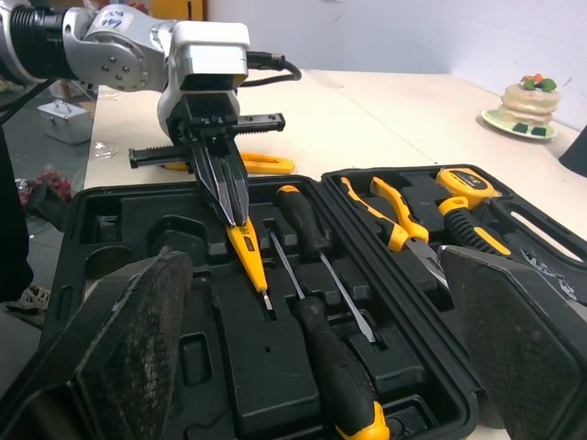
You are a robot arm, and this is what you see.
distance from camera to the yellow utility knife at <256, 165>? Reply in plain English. About 38.0cm from the camera.
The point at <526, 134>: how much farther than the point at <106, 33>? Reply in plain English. The gap is 28.4cm.
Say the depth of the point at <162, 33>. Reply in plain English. Looks like 29.4cm.
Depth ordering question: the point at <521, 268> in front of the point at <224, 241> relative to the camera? yep
